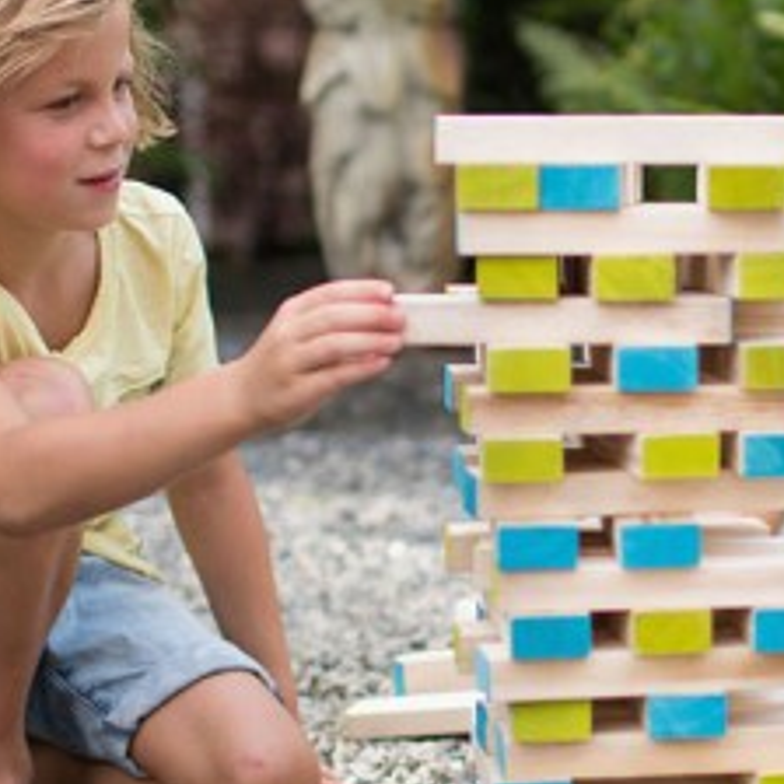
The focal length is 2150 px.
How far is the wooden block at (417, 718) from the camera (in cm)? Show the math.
Endpoints: (342, 719), (473, 713)
True size: about 19.9 cm
Apparent size = sqrt((473 - 342)^2 + (719 - 713)^2) = 131 px
Depth = focal length * true size / apparent size = 2150 * 19.9 / 131 = 326.6 cm
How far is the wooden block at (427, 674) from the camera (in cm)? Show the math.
Endpoints: (393, 677), (470, 670)
True size: about 12.3 cm
Apparent size = sqrt((470 - 393)^2 + (677 - 670)^2) = 77 px
Depth = focal length * true size / apparent size = 2150 * 12.3 / 77 = 343.4 cm
